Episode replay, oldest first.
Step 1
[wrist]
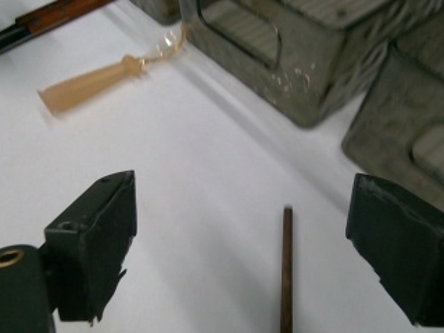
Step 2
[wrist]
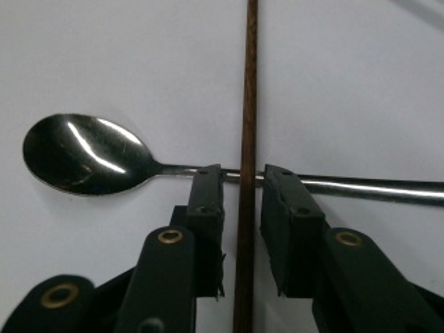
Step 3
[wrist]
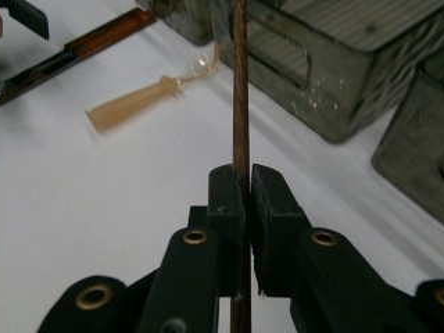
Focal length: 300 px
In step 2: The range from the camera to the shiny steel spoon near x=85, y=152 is 125 mm.
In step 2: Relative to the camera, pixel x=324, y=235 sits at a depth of 70 mm.
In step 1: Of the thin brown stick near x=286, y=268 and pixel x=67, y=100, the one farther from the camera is pixel x=67, y=100.
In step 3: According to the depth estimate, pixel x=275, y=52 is 212 mm from the camera.
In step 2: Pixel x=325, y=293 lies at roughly 67 mm from the camera.
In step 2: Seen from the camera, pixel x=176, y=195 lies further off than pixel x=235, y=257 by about 27 mm.
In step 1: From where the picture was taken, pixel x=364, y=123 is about 168 mm away.
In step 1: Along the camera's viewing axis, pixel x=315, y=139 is 204 mm out.
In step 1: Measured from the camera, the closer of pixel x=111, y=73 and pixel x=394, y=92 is pixel x=394, y=92.
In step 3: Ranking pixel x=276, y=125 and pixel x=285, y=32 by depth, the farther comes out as pixel x=276, y=125.
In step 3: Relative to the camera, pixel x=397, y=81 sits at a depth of 197 mm.
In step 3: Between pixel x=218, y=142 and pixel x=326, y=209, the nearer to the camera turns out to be pixel x=326, y=209.
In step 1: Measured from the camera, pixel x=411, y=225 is 72 mm away.
